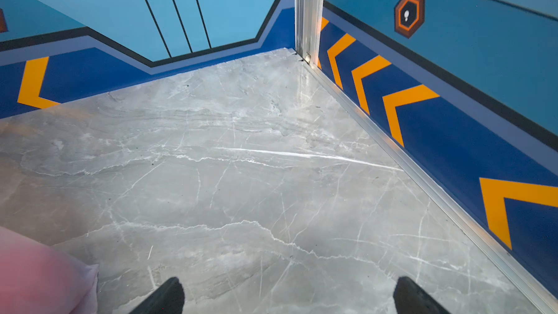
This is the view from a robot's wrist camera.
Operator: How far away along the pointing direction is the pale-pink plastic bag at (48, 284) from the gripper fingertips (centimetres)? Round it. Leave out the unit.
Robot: 4
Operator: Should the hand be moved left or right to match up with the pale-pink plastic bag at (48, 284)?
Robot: left
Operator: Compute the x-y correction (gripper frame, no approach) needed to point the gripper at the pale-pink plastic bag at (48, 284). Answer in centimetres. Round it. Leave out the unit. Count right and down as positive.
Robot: (-17, 5)
